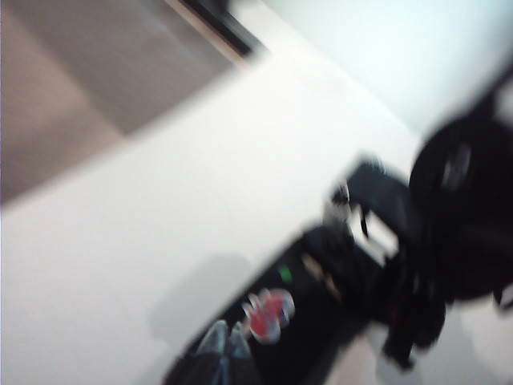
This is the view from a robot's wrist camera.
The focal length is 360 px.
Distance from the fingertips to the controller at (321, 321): 24.0 cm.
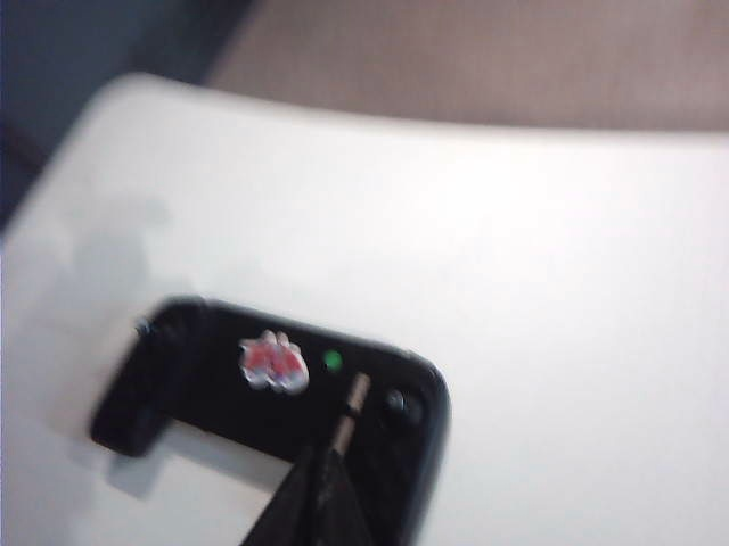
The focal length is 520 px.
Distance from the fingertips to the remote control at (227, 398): 24.5 cm.
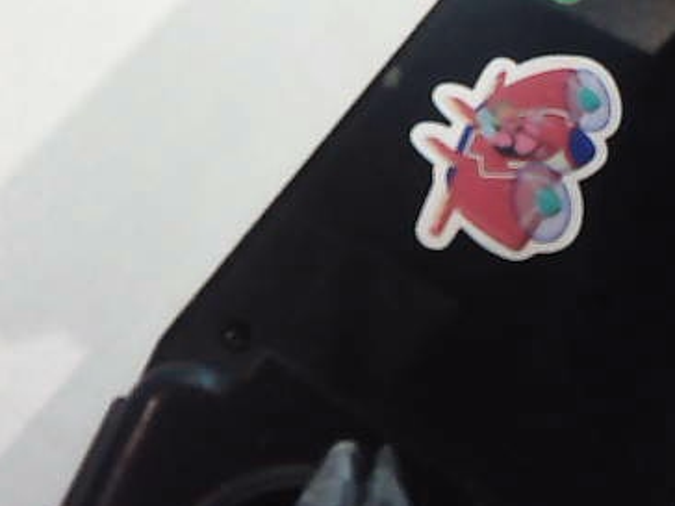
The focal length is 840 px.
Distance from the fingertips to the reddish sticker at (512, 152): 7.3 cm.
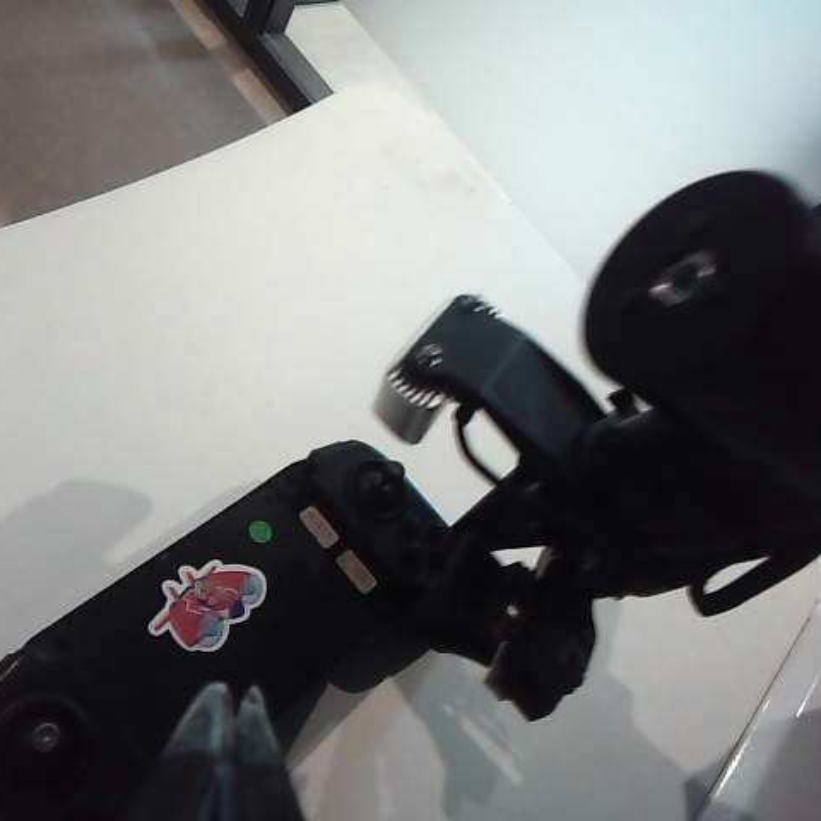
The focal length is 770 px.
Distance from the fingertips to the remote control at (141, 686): 21.6 cm.
